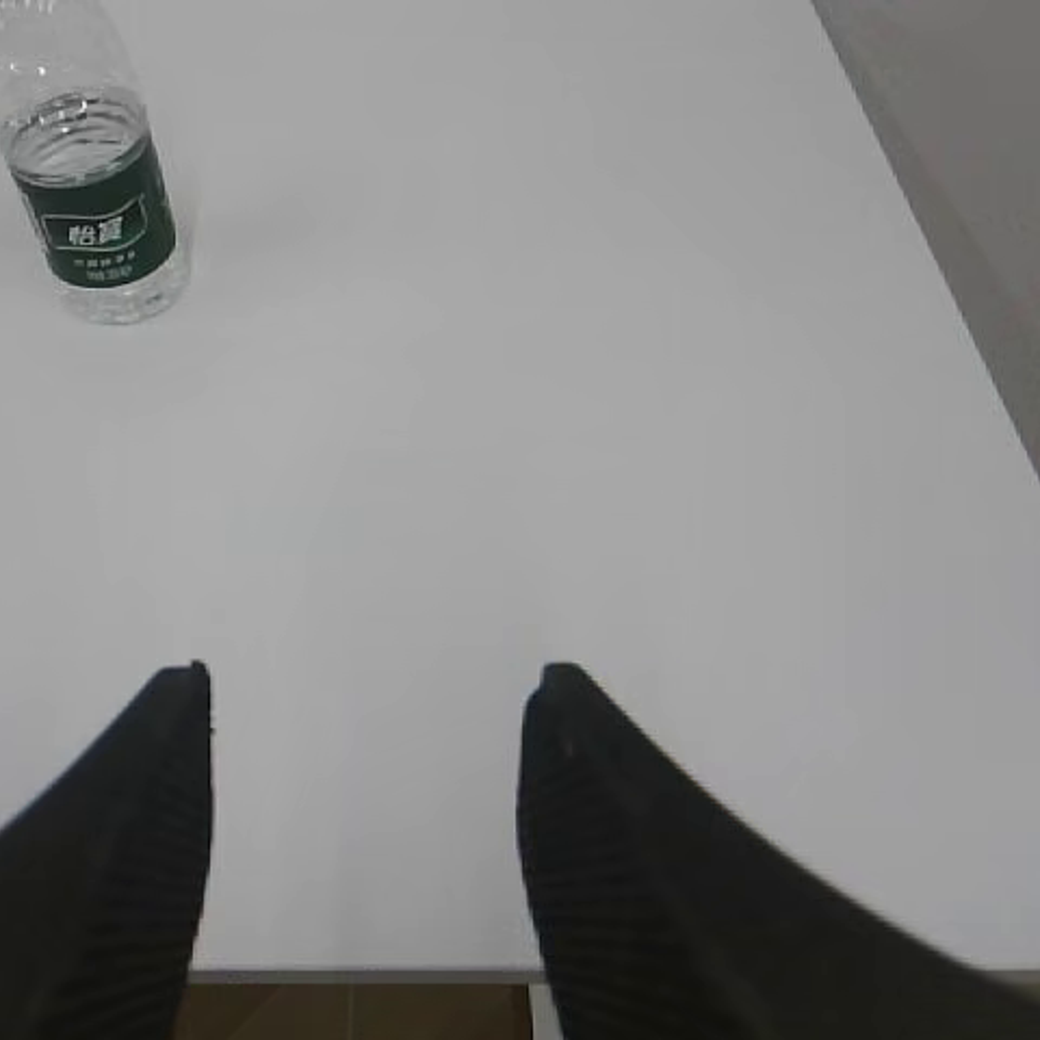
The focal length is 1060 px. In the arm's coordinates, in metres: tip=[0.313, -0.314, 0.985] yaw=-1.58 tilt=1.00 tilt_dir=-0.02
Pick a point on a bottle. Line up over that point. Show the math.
Bottle: at (87, 183)
Where the gripper would land: (338, 991)
Error right in the picture ≈ -0.096 m
Error up in the picture ≈ 0.281 m
Picture right, in the arm's axes = (cos(yaw), sin(yaw)) = (cos(-1.58), sin(-1.58)) = (-0.009, -1.000)
Picture up, in the arm's axes = (-sin(yaw), cos(yaw)) = (1.000, -0.009)
Move = error right * picture right + error up * picture up = -0.096 * (-0.009, -1.000) + 0.281 * (1.000, -0.009) = (0.282, 0.093) m
Goal = tip + move = (0.313, -0.314) + (0.282, 0.093) = (0.595, -0.221) m
Length of the move = sqrt(0.282^2 + 0.093^2) = 0.297 m
Lined up before moving (within 0.02 m)? 0.297 >= 0.02, so no
